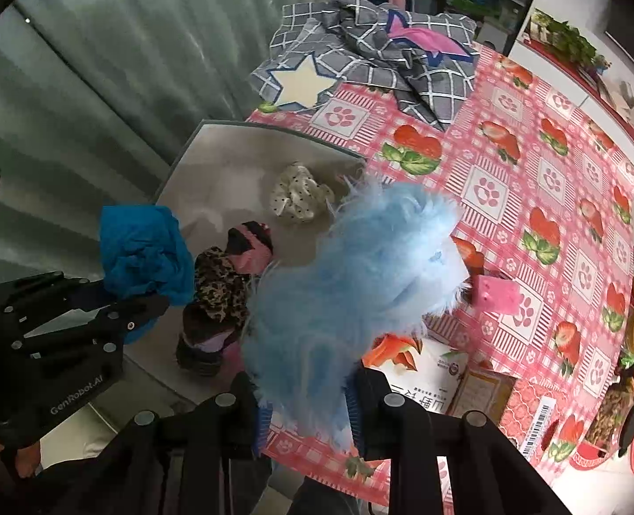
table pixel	<529, 189>
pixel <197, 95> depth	68.3 centimeters
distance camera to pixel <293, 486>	63.0 centimeters
